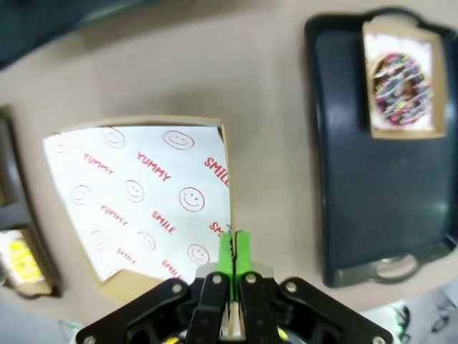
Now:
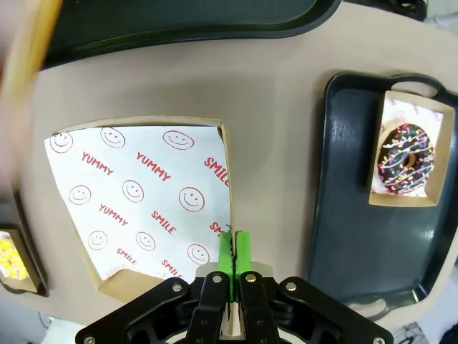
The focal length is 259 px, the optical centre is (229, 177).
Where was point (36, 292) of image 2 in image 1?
[50, 293]
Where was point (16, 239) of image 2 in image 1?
[27, 238]
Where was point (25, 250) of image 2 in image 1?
[36, 249]
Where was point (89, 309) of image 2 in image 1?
[106, 307]
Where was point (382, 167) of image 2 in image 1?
[376, 97]
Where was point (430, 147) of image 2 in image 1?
[420, 74]
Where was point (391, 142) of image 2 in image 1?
[379, 72]
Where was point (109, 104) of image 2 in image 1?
[105, 84]
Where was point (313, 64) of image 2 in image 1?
[290, 16]
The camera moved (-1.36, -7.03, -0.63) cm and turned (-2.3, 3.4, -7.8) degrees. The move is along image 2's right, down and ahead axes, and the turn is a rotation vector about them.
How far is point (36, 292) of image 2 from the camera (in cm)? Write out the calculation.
Match in image 1: (50, 293)
Lens distortion: too large to triangulate
Depth by eye: about 39.1 cm
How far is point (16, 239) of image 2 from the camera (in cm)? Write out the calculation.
Match in image 1: (27, 238)
Lens distortion: too large to triangulate
Depth by eye: about 36.2 cm
